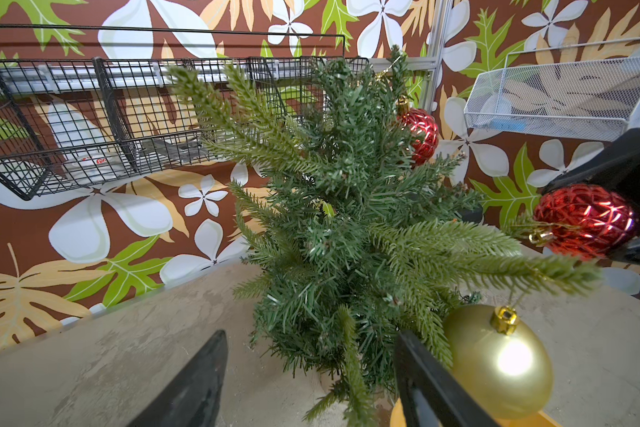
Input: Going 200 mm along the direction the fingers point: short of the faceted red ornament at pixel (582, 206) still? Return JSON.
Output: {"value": false}
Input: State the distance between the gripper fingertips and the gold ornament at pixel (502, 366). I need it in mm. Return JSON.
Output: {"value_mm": 110}
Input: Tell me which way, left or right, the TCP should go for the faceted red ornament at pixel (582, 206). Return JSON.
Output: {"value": "right"}
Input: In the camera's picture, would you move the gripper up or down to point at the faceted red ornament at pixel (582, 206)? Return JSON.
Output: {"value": "up"}
